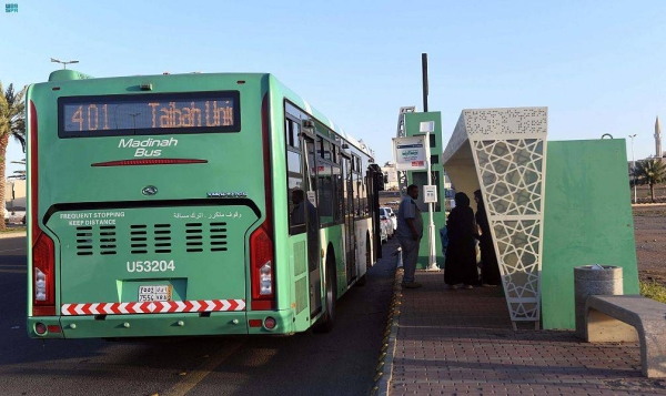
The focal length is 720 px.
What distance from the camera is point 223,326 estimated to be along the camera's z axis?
7184mm

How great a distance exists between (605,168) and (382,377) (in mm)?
4267

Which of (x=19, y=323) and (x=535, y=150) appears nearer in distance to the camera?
(x=535, y=150)

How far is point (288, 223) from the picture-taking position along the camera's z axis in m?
7.49

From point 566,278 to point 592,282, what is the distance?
948 mm

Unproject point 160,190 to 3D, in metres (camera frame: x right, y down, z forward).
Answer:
(-1.75, -0.08, 7.26)

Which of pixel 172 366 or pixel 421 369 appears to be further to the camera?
pixel 172 366

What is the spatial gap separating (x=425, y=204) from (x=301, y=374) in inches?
500

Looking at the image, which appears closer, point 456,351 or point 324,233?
point 456,351

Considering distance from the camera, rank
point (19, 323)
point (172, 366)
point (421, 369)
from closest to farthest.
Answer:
point (421, 369)
point (172, 366)
point (19, 323)

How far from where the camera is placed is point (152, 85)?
24.2ft

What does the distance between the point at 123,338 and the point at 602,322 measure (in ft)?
17.3

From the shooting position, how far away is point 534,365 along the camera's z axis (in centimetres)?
705

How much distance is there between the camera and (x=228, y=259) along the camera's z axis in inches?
285

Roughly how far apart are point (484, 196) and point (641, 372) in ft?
10.5

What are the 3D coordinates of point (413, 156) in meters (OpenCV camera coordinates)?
(1.97, -1.01, 17.55)

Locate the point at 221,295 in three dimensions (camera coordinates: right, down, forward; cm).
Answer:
(-113, 99, 723)

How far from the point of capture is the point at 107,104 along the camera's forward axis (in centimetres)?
738

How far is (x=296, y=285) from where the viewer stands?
7.72 m

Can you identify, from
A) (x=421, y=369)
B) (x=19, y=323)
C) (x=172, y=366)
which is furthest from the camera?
(x=19, y=323)

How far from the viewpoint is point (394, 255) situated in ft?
81.1

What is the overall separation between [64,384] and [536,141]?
625 centimetres

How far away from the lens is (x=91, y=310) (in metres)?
7.23
